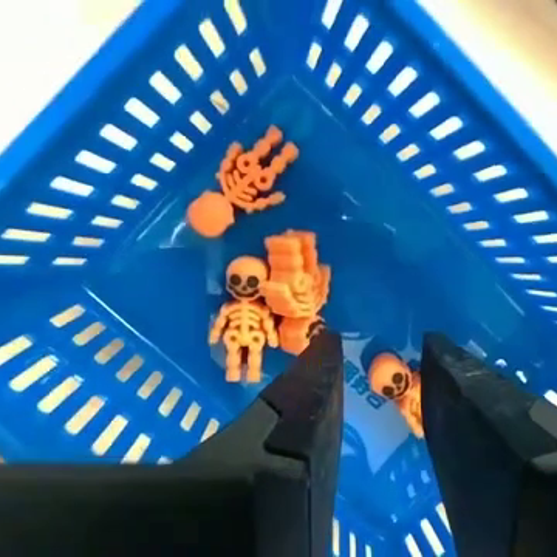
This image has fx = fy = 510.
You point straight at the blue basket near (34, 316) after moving 8 cm to the left and 0 cm up.
